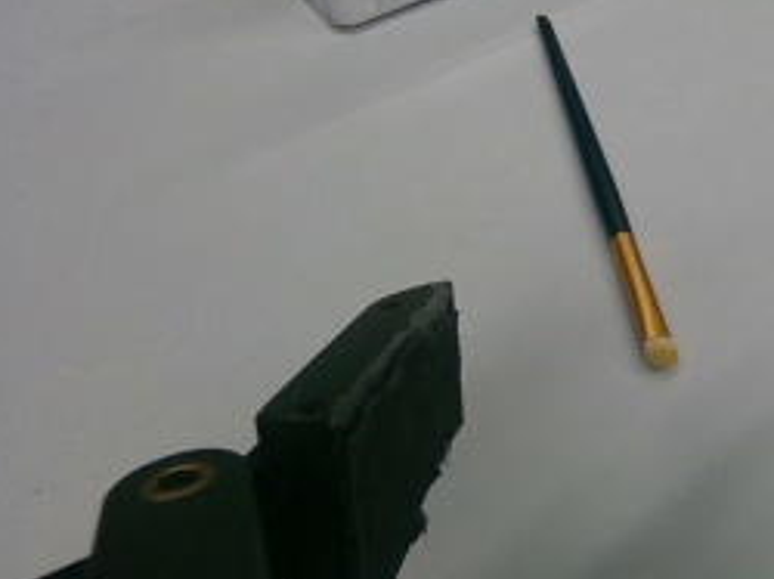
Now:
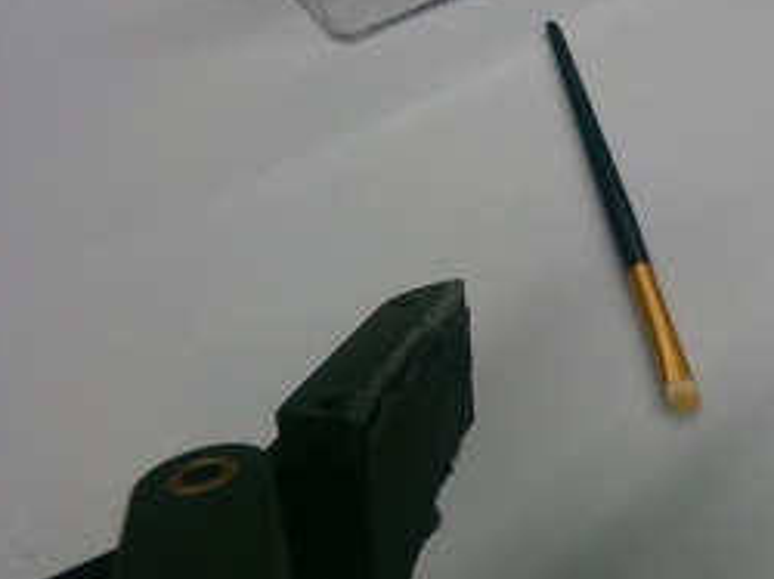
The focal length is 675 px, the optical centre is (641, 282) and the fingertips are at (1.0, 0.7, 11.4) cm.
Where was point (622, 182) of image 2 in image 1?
[607, 163]
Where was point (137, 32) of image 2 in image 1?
[145, 23]
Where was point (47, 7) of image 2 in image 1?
[58, 0]
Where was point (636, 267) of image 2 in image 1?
[618, 236]
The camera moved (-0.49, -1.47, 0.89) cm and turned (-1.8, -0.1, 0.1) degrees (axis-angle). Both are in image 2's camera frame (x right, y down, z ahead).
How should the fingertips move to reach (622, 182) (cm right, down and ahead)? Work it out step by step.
Match in image 1: (607, 163)
Lens distortion: small
Without the rotation = (607, 163) rotated by (1.8, 0.1, -0.1) degrees = (608, 141)
Shift in y = 141 - 182 = -41 px
Pixels from centre = 141 - 282 = -141 px
Depth = (focal length * move down - pixels from centre * move ahead) / shift = (675 * (-1.47) - (-141) * 0.89) / (-41) = (-992.25 - (-125.49)) / (-41) = -866.76 / (-41) = 21.1 cm
Right of the camera = (x - centre x) * depth / focal length = (622 - 641) * 21.1 / 675 = -0.6 cm
Down from the camera = (y - centre y) * depth / focal length = (182 - 282) * 21.1 / 675 = -3.1 cm
Offset = (right, down, depth) - fingertips = (-0.6, -3.1, 21.1) - (1.0, 0.7, 11.4) = (-1.6, -3.8, 9.7) cm
Between the fingers? no
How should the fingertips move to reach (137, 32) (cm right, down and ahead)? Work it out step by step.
Match in image 1: (145, 23)
Lens distortion: small
Without the rotation = (145, 23) rotated by (1.8, 0.1, -0.1) degrees = (140, 0)
Shift in y = 0 - 32 = -32 px
Pixels from centre = 0 - 282 = -282 px
Depth = (focal length * move down - pixels from centre * move ahead) / shift = (675 * (-1.47) - (-282) * 0.89) / (-32) = (-992.25 - (-250.98)) / (-32) = -741.27 / (-32) = 23.2 cm
Right of the camera ≈ -17.5 cm
Down from the camera ≈ -8.7 cm
Offset = (right, down, depth) - fingertips = (-17.5, -8.7, 23.2) - (1.0, 0.7, 11.4) = (-18.5, -9.4, 11.8) cm
Between the fingers? no
